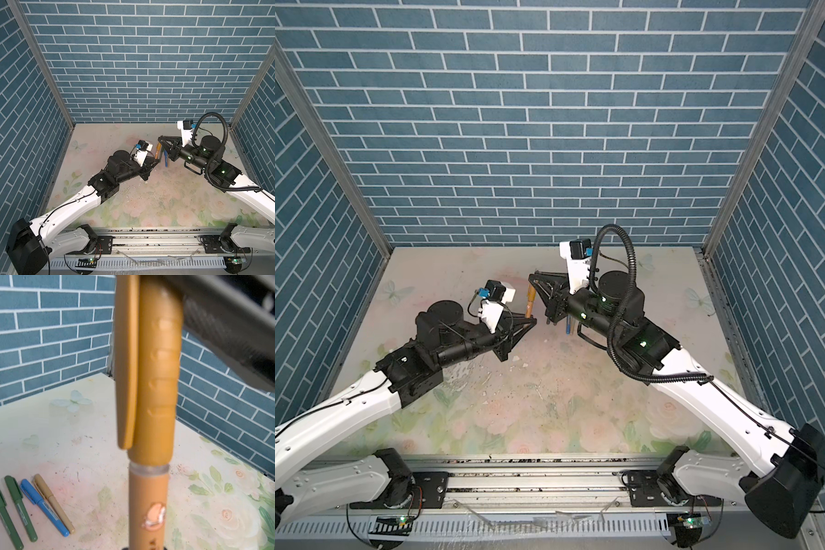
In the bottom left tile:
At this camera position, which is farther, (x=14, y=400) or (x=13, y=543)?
(x=14, y=400)

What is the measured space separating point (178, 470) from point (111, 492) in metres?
0.18

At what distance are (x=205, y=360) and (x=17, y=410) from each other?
552 millimetres

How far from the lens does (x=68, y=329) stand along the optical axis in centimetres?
64.8

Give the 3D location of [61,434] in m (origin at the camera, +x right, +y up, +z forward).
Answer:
(-0.191, -0.056, 0.541)

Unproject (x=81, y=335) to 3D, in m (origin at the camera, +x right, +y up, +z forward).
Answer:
(-0.176, 0.221, 0.701)

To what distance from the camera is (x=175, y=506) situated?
0.45 meters

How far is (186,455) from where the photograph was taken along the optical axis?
0.58 m

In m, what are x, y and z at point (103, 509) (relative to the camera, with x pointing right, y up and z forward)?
(-0.067, -0.180, 0.411)

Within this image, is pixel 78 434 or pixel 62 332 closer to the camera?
pixel 78 434

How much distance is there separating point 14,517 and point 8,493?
0.05 metres

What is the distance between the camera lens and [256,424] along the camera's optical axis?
0.64 m

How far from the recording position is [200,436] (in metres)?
0.67

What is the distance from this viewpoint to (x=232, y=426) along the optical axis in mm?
683

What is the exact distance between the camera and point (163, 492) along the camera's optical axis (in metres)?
0.06

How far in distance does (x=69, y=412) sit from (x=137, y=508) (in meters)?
0.59

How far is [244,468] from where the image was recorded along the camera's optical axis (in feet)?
1.97

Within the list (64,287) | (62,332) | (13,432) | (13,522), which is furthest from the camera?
(62,332)

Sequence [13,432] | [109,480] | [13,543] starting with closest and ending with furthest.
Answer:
[13,543]
[109,480]
[13,432]

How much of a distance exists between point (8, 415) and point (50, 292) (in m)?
0.30

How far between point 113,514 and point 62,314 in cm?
50.5

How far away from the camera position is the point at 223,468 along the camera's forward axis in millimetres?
577

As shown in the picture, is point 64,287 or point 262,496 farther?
point 64,287
